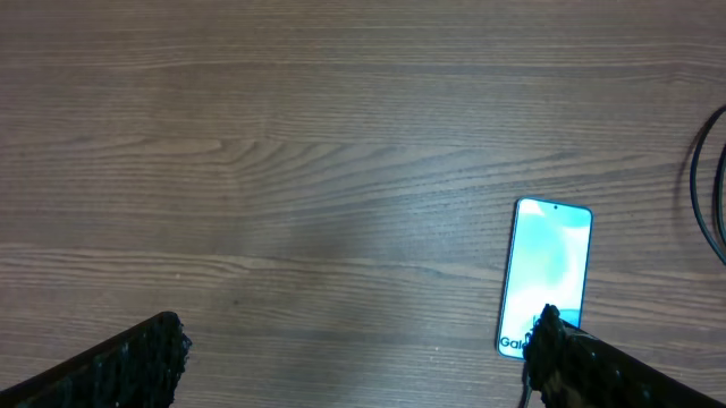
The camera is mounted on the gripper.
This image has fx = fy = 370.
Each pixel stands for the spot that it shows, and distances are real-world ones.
**Question:** distance from the point at (73, 101) to the point at (142, 338)?
**Answer:** They're about 0.449 metres apart.

**Question:** distance the point at (551, 153) and the point at (57, 18)
**Answer:** roughly 0.570 metres

**Question:** Quick one: the point at (142, 338) or the point at (448, 100), which is farther out from the camera?
**Answer:** Farther: the point at (448, 100)

